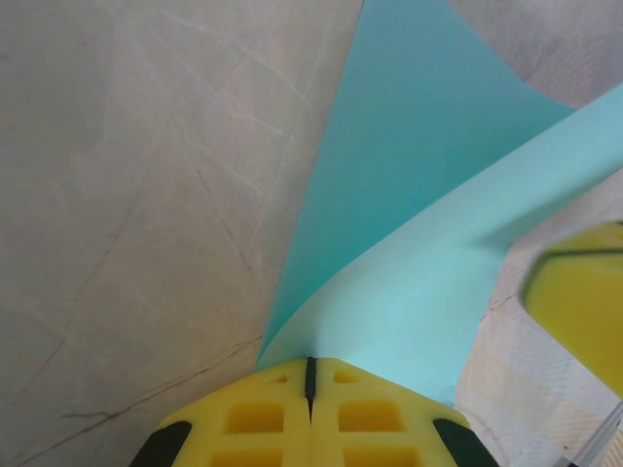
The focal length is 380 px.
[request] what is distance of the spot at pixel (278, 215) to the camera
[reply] 6.7 cm
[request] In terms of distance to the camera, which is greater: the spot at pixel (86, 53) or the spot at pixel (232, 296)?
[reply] the spot at pixel (232, 296)
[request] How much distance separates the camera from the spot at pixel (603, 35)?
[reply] 11.5 cm
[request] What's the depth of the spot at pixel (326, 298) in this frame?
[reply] 7.9 cm
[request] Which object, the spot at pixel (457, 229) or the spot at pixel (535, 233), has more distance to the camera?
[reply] the spot at pixel (535, 233)
